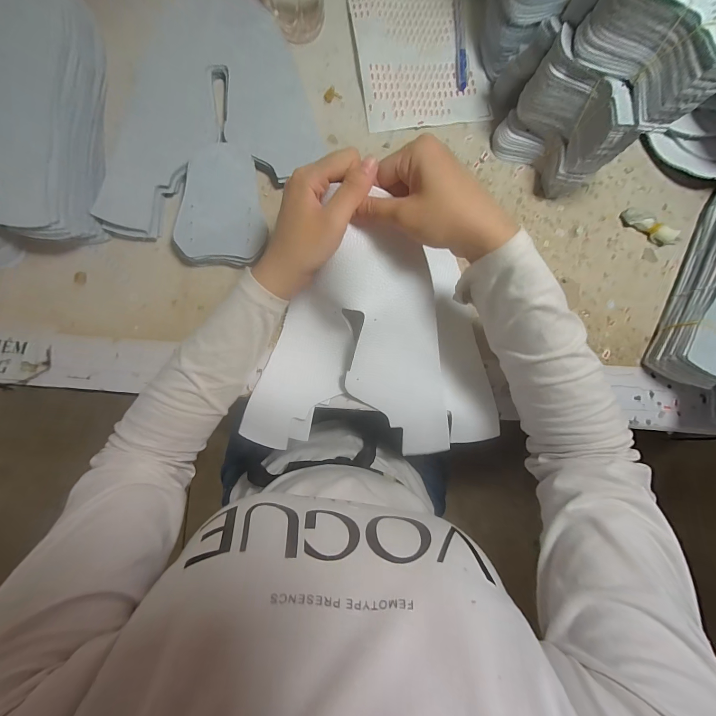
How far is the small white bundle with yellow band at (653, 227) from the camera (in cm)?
35.3
